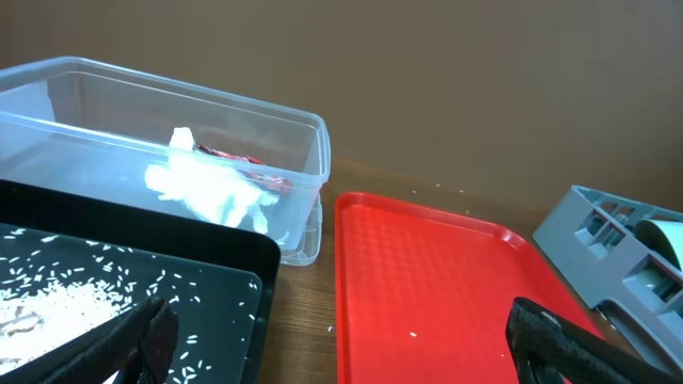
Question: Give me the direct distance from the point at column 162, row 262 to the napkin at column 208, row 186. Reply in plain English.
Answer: Around 80 millimetres, point to point.

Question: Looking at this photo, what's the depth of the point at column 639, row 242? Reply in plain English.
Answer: Close to 405 millimetres.

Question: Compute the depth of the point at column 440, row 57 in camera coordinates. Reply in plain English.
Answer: 551 millimetres from the camera.

